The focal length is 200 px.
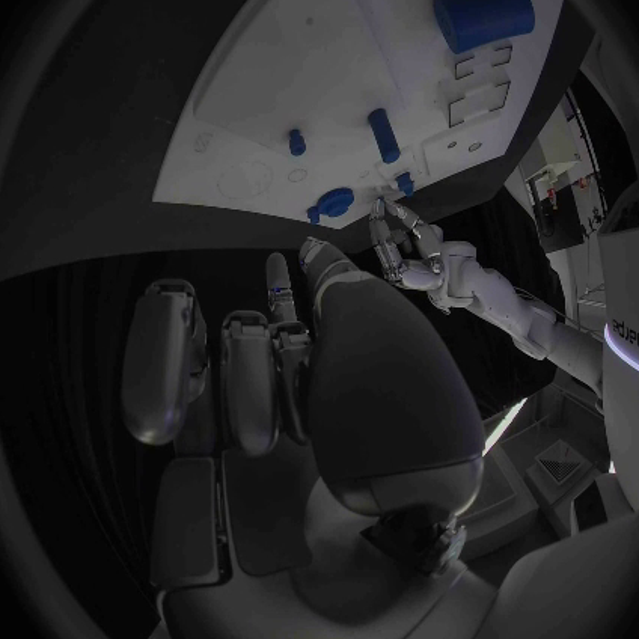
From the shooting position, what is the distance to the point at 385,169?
0.242 metres

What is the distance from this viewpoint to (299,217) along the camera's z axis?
33.2 centimetres

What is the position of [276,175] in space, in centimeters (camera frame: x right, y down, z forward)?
(-4.9, -12.8, 20.1)

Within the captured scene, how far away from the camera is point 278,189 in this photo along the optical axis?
0.229m

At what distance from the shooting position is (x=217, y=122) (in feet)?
0.325

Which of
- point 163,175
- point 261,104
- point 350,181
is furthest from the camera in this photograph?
point 350,181

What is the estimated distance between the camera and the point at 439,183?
339 mm

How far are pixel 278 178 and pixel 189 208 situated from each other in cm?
11.1

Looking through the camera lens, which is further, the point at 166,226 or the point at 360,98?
the point at 166,226

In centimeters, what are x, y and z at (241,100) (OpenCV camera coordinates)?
(-4.9, -10.7, 9.1)

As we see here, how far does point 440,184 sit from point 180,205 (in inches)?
18.28

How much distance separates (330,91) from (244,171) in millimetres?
110

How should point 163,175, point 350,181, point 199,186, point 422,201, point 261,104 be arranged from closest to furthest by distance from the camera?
1. point 261,104
2. point 163,175
3. point 199,186
4. point 350,181
5. point 422,201

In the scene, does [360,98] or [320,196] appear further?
[320,196]

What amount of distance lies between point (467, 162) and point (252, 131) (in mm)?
346

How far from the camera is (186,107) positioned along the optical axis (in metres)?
0.089

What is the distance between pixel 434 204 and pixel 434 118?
15.18 inches

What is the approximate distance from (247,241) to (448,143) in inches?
14.02

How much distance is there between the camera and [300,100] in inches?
4.15

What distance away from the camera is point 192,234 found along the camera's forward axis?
252 mm

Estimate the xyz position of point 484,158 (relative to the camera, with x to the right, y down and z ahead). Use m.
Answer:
(0.284, -0.218, 0.234)

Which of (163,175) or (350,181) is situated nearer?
(163,175)

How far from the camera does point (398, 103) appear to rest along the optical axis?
0.399ft
